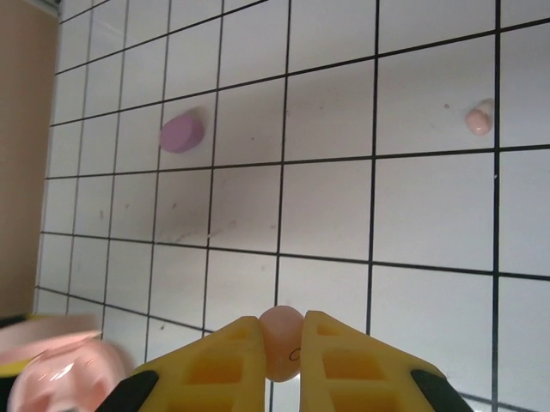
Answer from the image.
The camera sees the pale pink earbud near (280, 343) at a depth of 87 mm.
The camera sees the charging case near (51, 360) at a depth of 151 mm.
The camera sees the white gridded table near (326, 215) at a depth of 343 mm.
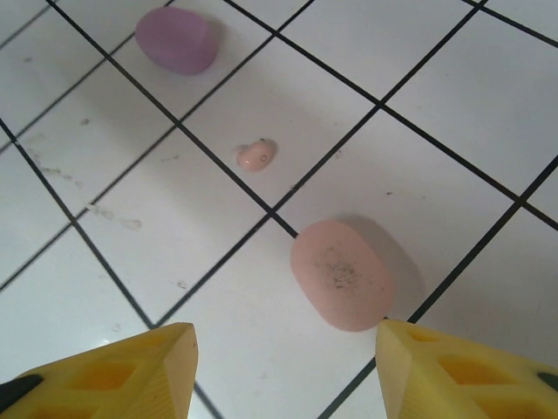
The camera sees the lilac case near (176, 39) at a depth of 241 mm.
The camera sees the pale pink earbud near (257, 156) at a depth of 215 mm.
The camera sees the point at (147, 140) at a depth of 248 mm.
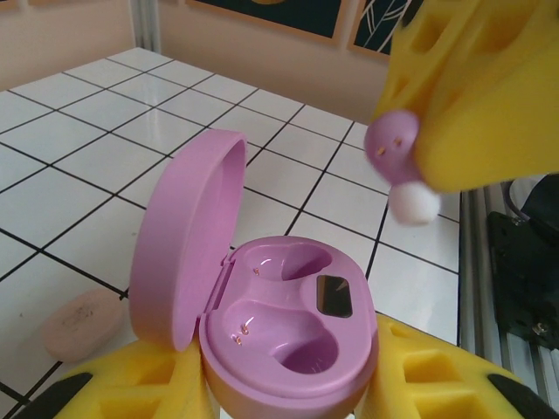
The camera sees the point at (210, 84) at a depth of 667 mm.
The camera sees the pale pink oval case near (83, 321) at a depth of 261 mm.
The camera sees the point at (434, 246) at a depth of 427 mm.
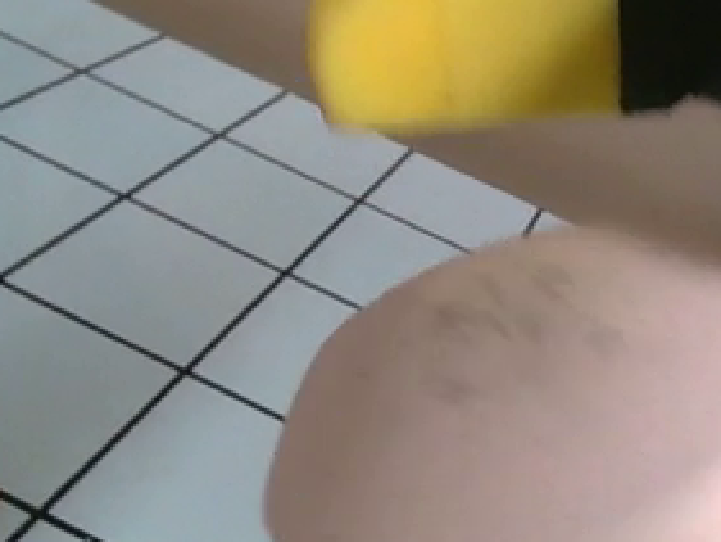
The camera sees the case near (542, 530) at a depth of 61 mm.
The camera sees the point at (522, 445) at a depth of 66 mm.
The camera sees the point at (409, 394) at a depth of 74 mm.
